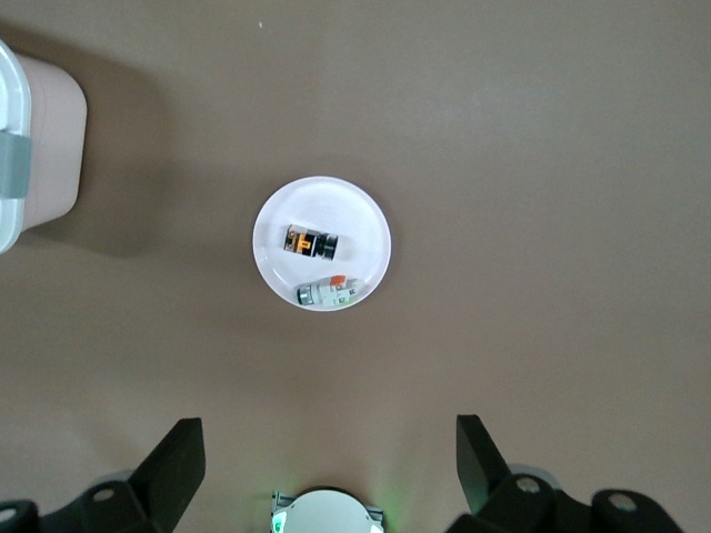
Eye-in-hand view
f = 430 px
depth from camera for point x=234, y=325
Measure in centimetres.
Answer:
63.1 cm.
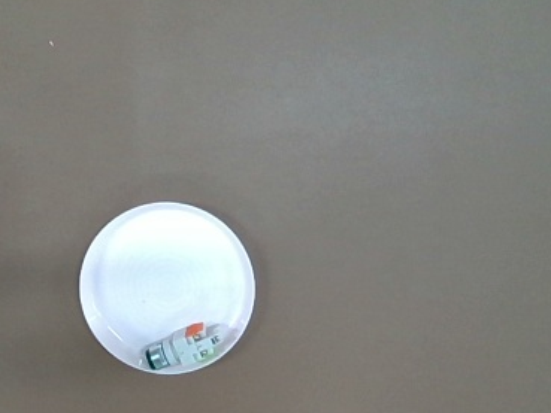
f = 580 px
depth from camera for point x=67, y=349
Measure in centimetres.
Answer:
60.5 cm.
